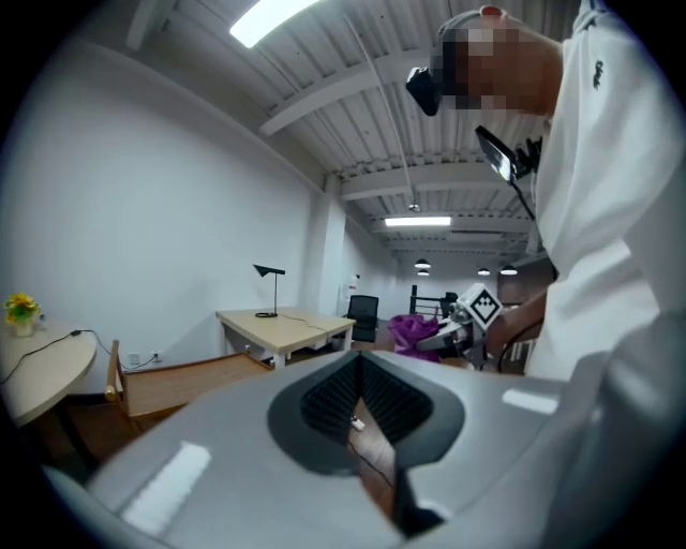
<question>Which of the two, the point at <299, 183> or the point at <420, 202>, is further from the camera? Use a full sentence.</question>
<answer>Of the point at <299, 183> and the point at <420, 202>, the one farther from the camera is the point at <420, 202>.</answer>
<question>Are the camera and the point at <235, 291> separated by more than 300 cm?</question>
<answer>No</answer>
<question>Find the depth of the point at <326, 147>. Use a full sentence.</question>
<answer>The point at <326, 147> has a depth from the camera of 189 cm.</answer>
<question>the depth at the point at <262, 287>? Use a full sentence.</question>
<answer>Judging by eye, the point at <262, 287> is 166 cm from the camera.</answer>
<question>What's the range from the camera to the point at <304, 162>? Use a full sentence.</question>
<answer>Seen from the camera, the point at <304, 162> lies at a depth of 194 cm.</answer>
